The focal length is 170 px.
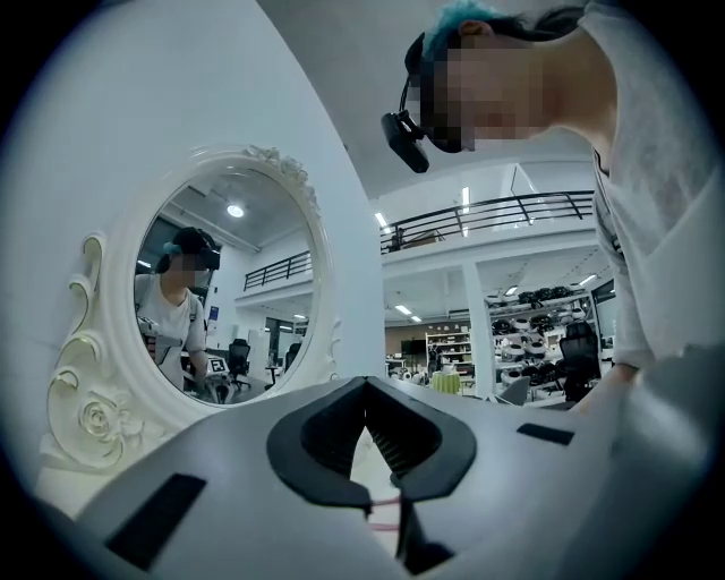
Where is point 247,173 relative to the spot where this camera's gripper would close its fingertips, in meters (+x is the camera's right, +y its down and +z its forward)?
(-0.294, -0.351, 0.215)

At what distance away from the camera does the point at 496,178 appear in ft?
10.34

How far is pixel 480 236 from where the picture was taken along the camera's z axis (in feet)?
8.29

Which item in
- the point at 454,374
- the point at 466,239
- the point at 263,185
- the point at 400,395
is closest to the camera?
the point at 400,395

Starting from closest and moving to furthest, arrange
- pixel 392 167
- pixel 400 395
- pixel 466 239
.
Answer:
pixel 400 395 < pixel 466 239 < pixel 392 167

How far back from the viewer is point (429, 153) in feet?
10.34

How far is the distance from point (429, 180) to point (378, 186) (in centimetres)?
134.6

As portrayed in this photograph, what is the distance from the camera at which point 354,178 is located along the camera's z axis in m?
0.96

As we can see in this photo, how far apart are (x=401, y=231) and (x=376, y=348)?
9.955ft

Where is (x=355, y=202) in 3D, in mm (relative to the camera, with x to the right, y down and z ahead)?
(-43, -515, 895)

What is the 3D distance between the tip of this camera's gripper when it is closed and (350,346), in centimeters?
54.2

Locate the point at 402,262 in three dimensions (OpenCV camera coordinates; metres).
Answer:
(0.740, -0.572, 3.076)

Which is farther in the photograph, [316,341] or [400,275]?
[400,275]

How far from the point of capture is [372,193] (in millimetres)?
4351

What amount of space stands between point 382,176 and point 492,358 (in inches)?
182.96

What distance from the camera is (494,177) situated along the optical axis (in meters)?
3.15

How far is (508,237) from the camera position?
2318 millimetres

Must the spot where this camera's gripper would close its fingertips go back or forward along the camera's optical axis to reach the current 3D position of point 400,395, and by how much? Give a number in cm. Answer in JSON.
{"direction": "back", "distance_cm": 3.2}

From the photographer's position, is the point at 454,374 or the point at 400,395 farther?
the point at 454,374

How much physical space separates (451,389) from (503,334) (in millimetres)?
1484

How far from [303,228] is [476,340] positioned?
2755 millimetres

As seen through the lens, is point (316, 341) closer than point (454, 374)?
Yes

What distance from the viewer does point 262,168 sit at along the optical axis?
1.128 feet

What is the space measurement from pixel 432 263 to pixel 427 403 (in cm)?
307.8

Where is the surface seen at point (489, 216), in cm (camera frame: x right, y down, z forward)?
(252.9, -151.9, 276.7)

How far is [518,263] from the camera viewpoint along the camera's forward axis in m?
2.46

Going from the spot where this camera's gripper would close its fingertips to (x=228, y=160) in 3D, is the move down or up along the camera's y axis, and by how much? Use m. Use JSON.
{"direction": "up", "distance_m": 0.341}
